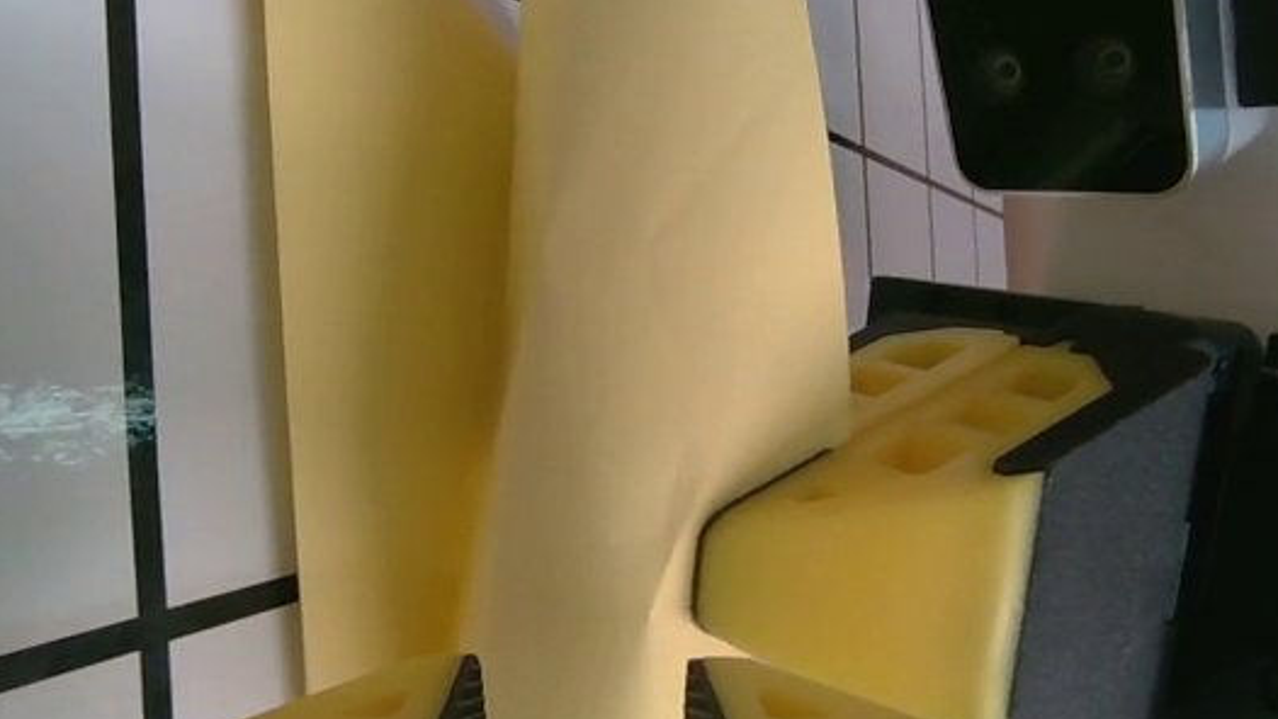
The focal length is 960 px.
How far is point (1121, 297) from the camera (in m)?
0.165
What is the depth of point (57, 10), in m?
0.109
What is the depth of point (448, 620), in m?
0.159
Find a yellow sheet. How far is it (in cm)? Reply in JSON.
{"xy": [664, 258], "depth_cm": 11.1}
